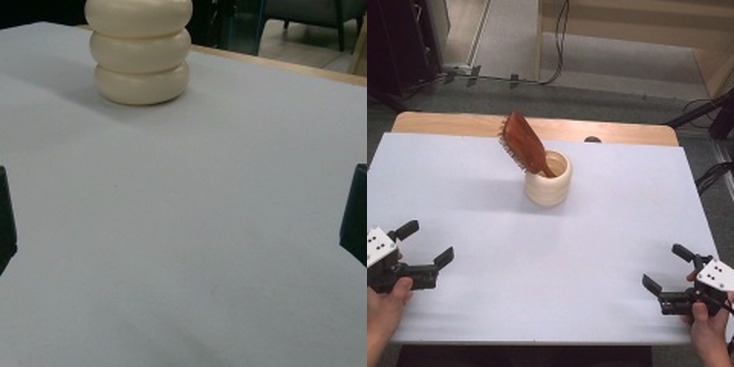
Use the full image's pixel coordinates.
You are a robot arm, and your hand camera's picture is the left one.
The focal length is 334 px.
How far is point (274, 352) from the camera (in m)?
0.137
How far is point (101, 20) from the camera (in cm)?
30.0
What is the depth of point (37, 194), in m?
0.227
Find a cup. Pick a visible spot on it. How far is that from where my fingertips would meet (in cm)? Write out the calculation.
Where the fingertips would meet: at (180, 202), depth ≈ 11.2 cm
Cup: at (139, 49), depth ≈ 30.5 cm
Forward = object depth − fingertip depth = 30.5 − 11.2 = 19.3 cm
Right of the fingertips ≈ -2.2 cm
Down from the fingertips ≈ -12.9 cm
Total distance = √(forward² + right² + down²) = √(19.3² + (-2.2)² + (-12.9)²) = 23.3 cm
